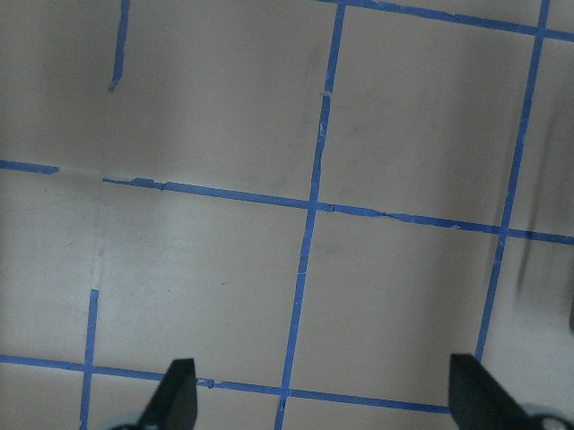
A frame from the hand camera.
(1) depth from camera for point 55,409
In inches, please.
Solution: Around 20.4 inches.
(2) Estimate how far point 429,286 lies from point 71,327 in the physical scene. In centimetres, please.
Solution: Around 44.3 centimetres.
